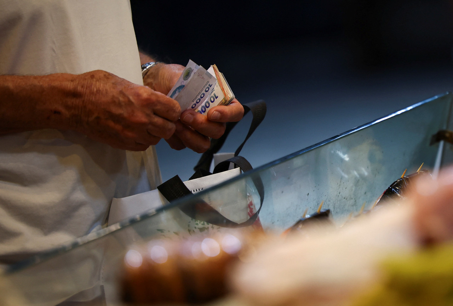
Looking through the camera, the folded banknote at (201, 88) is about 48.8 centimetres away.
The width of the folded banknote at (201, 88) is 7.3 centimetres.
